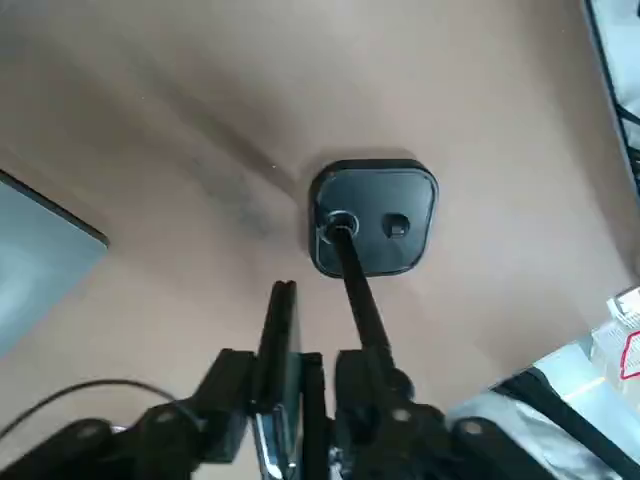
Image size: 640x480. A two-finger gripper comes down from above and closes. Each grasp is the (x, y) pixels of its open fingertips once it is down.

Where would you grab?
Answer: [[395, 212], [398, 241]]

